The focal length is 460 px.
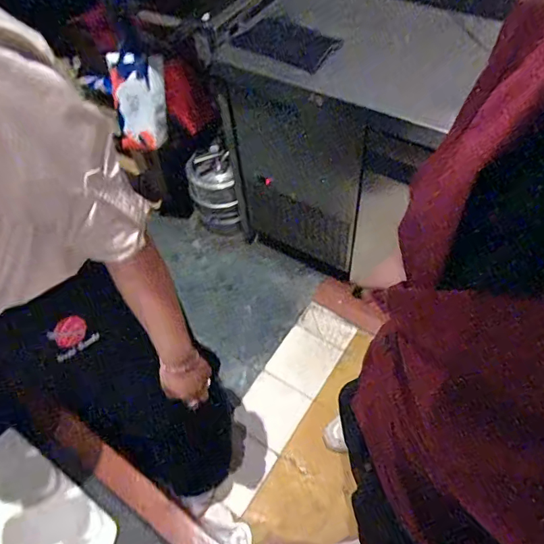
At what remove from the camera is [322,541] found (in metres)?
1.259

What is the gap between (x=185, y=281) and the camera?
5.814 feet

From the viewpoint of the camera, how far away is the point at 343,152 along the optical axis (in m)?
1.237

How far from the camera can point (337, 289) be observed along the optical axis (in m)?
1.728

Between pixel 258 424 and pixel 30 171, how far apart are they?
1182mm

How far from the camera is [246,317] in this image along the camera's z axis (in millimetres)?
1678

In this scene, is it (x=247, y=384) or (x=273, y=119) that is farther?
(x=247, y=384)

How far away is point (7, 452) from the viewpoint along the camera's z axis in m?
0.746

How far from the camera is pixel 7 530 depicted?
678mm

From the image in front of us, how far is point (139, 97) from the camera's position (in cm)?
145.2

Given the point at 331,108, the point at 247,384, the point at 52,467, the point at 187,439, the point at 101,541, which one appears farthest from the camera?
the point at 247,384

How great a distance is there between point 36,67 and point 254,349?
129.5cm

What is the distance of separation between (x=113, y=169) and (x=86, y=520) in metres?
0.527

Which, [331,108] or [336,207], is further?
[336,207]

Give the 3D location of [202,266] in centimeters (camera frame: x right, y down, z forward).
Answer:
(-27.6, -2.0, 181.3)

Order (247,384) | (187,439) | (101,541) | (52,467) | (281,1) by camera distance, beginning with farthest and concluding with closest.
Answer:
(247,384) → (187,439) → (281,1) → (52,467) → (101,541)

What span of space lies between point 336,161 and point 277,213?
395 mm

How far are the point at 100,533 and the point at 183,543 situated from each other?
12.3cm

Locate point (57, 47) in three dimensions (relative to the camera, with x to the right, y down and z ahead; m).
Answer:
(-0.714, -0.746, 1.524)

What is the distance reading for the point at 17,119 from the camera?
39.9cm

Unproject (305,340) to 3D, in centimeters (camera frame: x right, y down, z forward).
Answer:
(12.0, 24.5, 163.8)

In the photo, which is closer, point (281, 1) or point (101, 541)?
point (101, 541)

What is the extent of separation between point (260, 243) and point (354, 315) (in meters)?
0.468
